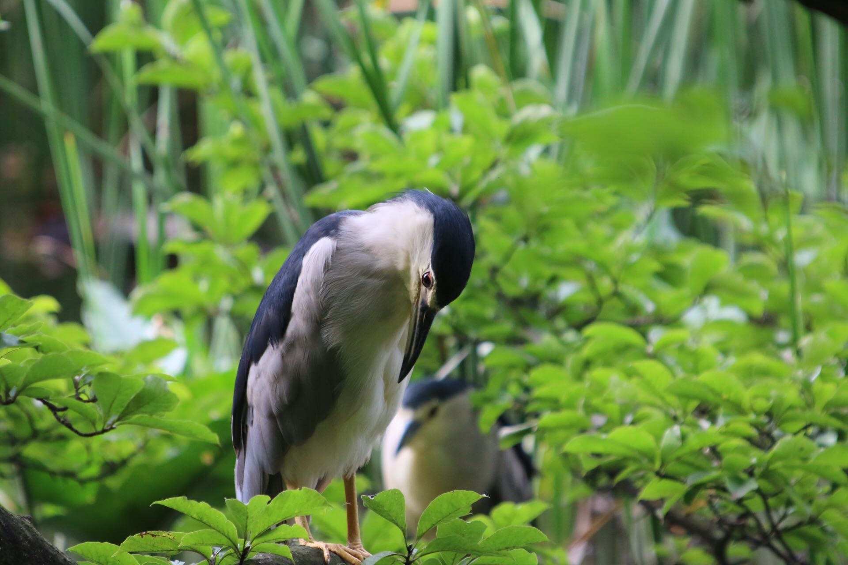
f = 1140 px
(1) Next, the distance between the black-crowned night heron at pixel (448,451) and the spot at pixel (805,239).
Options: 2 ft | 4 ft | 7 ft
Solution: 2 ft
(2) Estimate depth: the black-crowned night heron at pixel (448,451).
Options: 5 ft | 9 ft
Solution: 5 ft
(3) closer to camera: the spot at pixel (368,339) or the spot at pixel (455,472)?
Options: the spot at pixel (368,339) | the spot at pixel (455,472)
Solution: the spot at pixel (368,339)
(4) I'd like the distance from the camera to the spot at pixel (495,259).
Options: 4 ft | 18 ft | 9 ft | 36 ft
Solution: 4 ft
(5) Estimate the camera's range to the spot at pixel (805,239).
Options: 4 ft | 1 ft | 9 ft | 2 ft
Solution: 4 ft
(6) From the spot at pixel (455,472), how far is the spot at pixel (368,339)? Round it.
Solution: 2 ft
